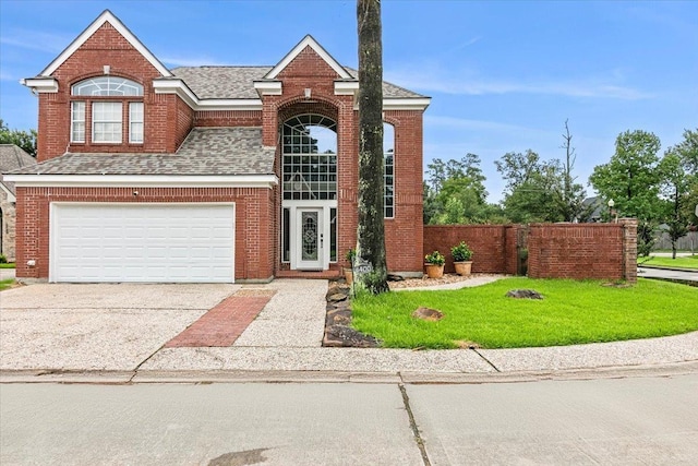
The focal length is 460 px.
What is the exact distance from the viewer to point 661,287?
527 inches

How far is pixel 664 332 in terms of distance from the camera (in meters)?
7.56

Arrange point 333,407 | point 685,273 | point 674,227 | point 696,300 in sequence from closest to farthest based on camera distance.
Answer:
point 333,407 < point 696,300 < point 685,273 < point 674,227

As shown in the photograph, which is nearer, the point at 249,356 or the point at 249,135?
the point at 249,356

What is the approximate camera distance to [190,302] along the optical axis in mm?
10391

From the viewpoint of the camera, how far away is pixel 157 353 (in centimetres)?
632

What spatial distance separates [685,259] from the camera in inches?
1383

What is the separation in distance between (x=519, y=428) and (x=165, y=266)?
12.2m

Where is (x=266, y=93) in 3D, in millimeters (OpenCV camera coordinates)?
(-2734, -4635, 15133)

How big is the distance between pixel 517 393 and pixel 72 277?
13575 millimetres

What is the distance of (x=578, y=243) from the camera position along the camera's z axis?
14.3 meters

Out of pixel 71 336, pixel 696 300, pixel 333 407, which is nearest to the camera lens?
pixel 333 407

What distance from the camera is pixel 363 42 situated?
980 centimetres

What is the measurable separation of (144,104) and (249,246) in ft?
20.3

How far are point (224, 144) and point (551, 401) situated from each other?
13.7 metres

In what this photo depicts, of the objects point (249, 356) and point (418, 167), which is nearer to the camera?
point (249, 356)

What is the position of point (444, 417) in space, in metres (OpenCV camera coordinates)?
(0.87, 1.68, 4.15)

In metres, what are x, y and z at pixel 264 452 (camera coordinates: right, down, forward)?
(-0.65, 1.69, 3.51)

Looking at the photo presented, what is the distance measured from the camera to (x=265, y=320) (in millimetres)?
8469

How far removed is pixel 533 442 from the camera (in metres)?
3.67

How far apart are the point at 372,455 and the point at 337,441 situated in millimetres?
362

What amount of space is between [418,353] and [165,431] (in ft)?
11.6

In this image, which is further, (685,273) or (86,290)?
(685,273)
